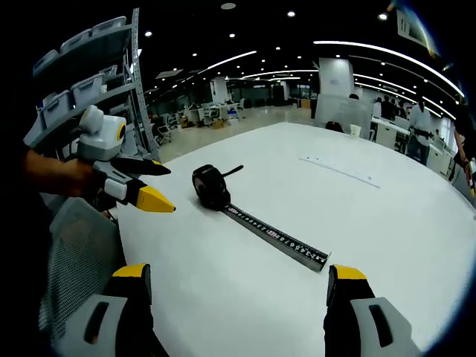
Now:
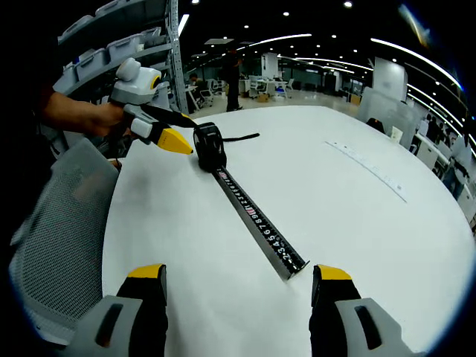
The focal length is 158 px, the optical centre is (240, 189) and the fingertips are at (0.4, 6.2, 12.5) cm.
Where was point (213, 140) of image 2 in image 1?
[219, 182]
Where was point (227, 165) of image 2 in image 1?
[232, 200]
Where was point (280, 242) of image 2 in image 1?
[305, 248]
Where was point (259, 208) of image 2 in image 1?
[277, 229]
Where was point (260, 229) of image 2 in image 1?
[286, 244]
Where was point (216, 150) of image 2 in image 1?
[221, 190]
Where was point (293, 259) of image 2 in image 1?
[319, 255]
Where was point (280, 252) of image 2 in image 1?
[307, 255]
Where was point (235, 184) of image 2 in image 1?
[248, 216]
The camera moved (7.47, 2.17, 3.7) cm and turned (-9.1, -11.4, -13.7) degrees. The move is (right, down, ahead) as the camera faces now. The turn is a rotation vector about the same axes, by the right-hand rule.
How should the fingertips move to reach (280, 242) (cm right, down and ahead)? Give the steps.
Same point in image 1: (305, 248)
Lens distortion: too large to triangulate
Depth by eye ≈ 17.1 cm
Right of the camera ≈ 4.7 cm
Down from the camera ≈ 6.2 cm
Offset = (right, down, depth) − fingertips = (4.7, 6.2, 17.1) − (0.4, 6.2, 12.5) = (4.3, 0.0, 4.6) cm
If I closed now, would that point be between the fingertips? no
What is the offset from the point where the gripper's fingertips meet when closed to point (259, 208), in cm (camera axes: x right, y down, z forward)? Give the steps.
Same point in image 1: (277, 229)
Lens distortion: small
Corrected for the turn = (277, 229) rotated by (9.1, 11.4, 13.7) degrees = (302, 217)
Shift in x = 302 − 259 = 43 px
Pixels from centre = 302 − 240 = 62 px
Depth = (focal length × move right − pixels from centre × move ahead) ÷ shift = (158 × 7.47 − 62 × 3.7) ÷ 43 = (1180.26 − 229.4) ÷ 43 = 950.86 ÷ 43 = 22.1 cm
Right of the camera = (x − centre x) × depth ÷ focal length = (259 − 240) × 22.1 ÷ 158 = 2.7 cm
Down from the camera = (y − centre y) × depth ÷ focal length = (208 − 189) × 22.1 ÷ 158 = 2.7 cm
Offset = (right, down, depth) − fingertips = (2.7, 2.7, 22.1) − (0.4, 6.2, 12.5) = (2.3, -3.5, 9.6) cm
If I closed now, would that point be between the fingertips? no
